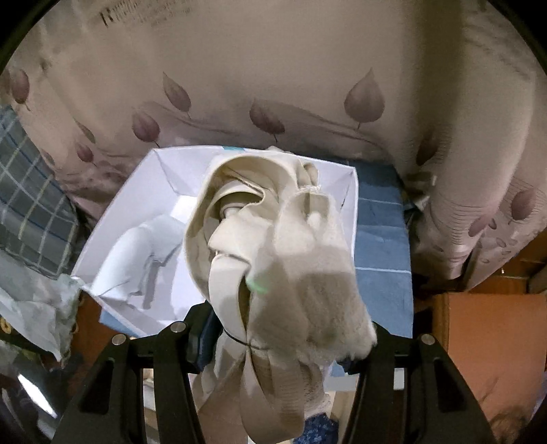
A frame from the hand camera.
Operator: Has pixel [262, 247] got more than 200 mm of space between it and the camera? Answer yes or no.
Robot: No
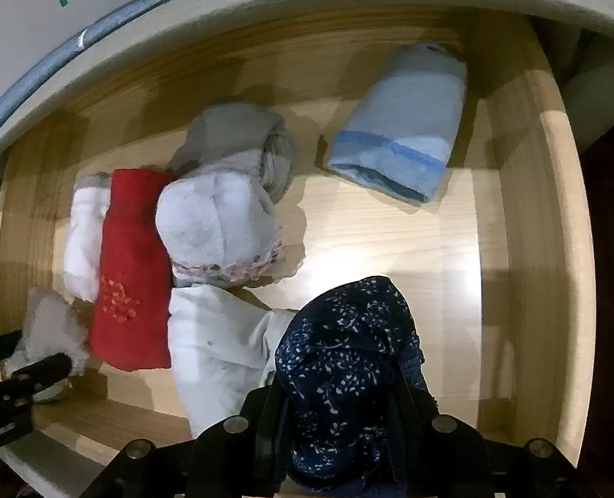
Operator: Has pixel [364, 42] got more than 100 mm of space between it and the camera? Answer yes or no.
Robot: Yes
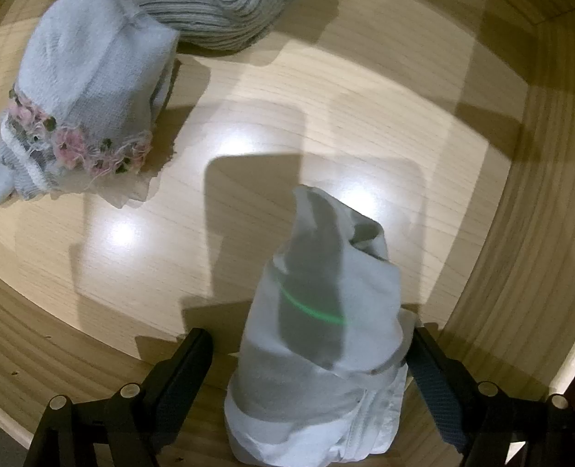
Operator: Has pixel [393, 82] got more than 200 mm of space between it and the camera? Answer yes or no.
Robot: No
